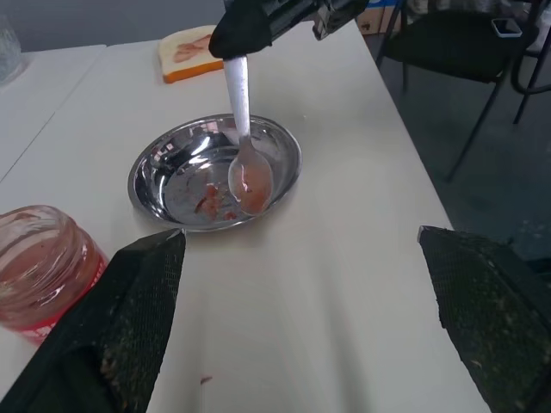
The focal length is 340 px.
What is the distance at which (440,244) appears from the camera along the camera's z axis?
0.297 feet

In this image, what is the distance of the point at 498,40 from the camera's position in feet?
3.554

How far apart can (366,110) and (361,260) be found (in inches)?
7.25

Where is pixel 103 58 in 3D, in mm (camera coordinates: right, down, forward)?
(-268, -238, 527)

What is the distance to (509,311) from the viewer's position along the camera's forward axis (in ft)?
0.208

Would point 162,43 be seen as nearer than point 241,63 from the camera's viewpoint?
No

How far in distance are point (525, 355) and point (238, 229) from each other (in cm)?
21.0

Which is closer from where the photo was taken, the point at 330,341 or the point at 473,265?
the point at 473,265

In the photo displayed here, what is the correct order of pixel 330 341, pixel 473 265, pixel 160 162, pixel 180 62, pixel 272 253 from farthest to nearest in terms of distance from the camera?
pixel 180 62, pixel 160 162, pixel 272 253, pixel 330 341, pixel 473 265

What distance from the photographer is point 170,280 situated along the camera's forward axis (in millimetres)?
87

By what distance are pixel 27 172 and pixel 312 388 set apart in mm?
340

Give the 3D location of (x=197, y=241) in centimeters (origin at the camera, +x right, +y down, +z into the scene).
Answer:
(-5.7, 2.4, 25.4)

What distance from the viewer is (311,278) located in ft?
0.737

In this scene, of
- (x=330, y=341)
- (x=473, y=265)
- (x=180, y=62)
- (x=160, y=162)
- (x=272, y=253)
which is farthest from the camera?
(x=180, y=62)

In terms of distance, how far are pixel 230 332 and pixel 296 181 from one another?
11.9cm

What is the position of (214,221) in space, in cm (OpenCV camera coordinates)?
(-4.6, 0.9, 26.1)

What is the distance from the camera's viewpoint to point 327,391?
179 millimetres

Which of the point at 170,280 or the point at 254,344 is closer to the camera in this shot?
the point at 170,280

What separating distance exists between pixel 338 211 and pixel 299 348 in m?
0.108

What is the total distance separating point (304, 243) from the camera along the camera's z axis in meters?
0.243

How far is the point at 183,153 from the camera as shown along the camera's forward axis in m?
0.309

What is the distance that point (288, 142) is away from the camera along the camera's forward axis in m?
0.287

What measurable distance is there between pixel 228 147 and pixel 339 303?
0.574ft
